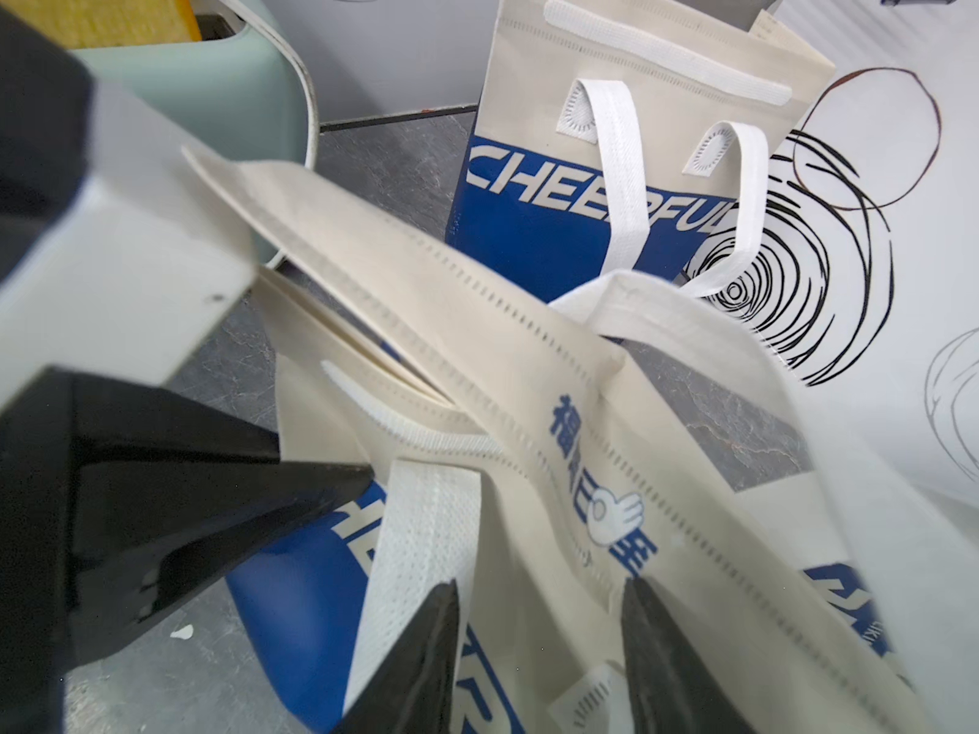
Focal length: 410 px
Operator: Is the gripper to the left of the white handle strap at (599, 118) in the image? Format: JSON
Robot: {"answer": true}
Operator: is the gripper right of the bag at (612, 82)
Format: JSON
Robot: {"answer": false}
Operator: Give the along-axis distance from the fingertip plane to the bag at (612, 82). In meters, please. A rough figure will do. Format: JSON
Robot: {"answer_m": 0.19}
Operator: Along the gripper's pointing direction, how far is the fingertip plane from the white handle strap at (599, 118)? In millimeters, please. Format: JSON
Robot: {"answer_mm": 173}
